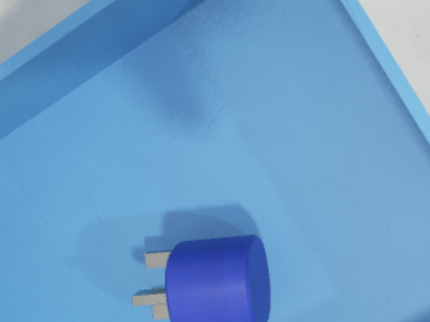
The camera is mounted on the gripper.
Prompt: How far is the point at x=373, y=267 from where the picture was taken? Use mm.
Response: Estimated at 289 millimeters.

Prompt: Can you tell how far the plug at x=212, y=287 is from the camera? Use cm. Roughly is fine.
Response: Roughly 27 centimeters from the viewpoint.

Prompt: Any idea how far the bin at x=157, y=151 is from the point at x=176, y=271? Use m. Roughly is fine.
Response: Estimated: 0.06 meters.

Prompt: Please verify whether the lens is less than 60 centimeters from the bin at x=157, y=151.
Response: Yes.

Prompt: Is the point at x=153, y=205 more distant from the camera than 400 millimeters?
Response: No.

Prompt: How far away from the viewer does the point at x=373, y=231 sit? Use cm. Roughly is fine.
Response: Approximately 29 centimeters.

